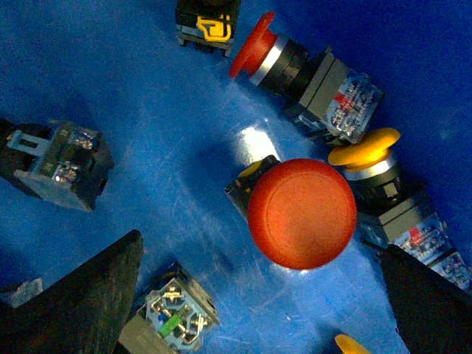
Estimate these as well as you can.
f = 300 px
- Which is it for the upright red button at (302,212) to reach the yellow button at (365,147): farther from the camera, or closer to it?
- Farther.
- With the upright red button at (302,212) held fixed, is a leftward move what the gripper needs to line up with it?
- No.
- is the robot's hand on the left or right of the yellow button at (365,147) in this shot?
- Left.
